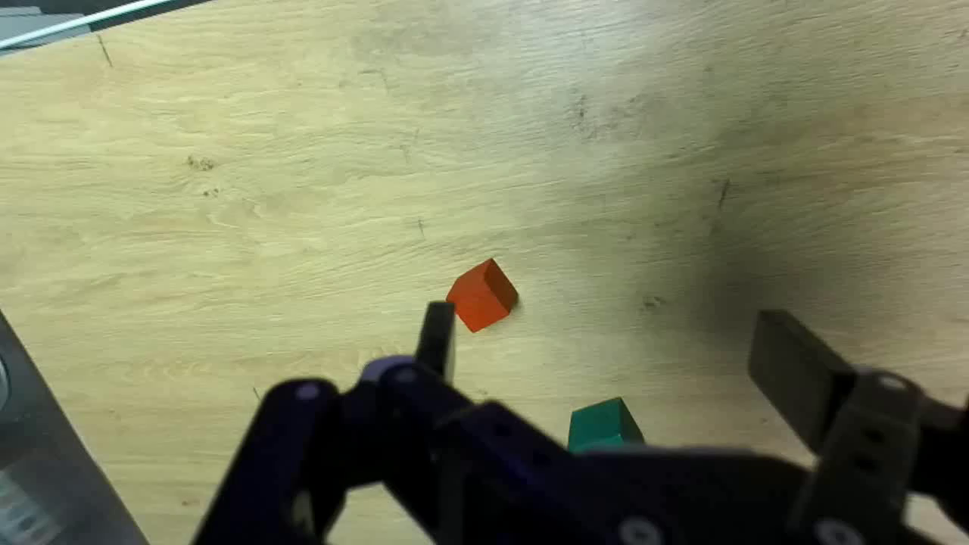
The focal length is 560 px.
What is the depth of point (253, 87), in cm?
44.4
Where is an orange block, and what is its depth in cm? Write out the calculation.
Position in the image: (482, 294)
Edge pixels: (465, 273), (498, 319)
Size in the image = √((498 - 465)² + (319 - 273)²) = 57 px
Actual size ≈ 4.9 cm
Depth = focal length · actual size / size in the image = 560 · 4.9 / 57 = 48.1 cm
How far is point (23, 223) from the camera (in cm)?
55.8
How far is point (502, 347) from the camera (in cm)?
50.8
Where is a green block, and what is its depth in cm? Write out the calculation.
Position in the image: (603, 425)
Edge pixels: (569, 429), (633, 419)
Size in the image = √((633 - 569)² + (429 - 419)²) = 65 px
Actual size ≈ 5.7 cm
Depth = focal length · actual size / size in the image = 560 · 5.7 / 65 = 49.1 cm
